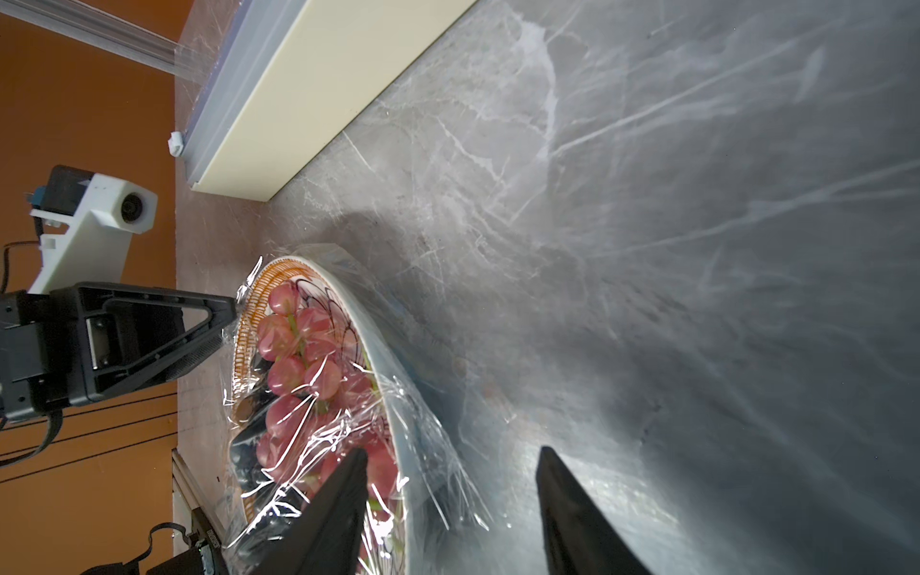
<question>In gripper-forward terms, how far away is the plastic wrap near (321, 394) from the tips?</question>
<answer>5.7 cm</answer>
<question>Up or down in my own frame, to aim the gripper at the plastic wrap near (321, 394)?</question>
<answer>down</answer>
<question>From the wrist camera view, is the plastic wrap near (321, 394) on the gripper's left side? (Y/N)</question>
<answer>Y</answer>
